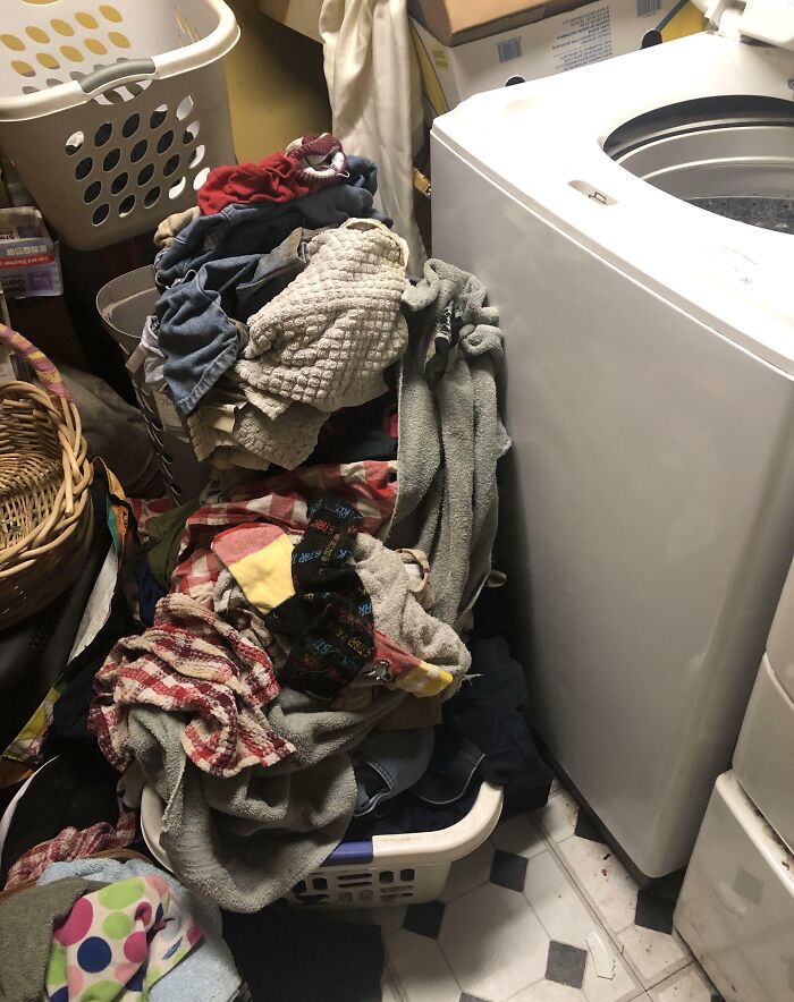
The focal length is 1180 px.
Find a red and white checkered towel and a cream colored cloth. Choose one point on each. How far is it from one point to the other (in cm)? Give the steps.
Red and white checkered towel: at (192, 690), depth ~ 177.6 cm
Cream colored cloth: at (321, 341), depth ~ 181.0 cm
Difference across the image ~ 56.4 cm
Depth difference = 181.0 - 177.6 = 3.4 cm
Straight-line distance = sqrt(difference across the image**2 + depth difference**2) = sqrt(56.4**2 + 3.4**2) = 56.5 cm
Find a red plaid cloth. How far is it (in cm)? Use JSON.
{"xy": [280, 512], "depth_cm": 192.3}
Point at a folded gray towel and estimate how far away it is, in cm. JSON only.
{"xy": [450, 442], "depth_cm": 193.0}
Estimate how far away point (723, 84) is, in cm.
196.9
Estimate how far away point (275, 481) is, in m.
1.98
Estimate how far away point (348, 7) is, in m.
2.26
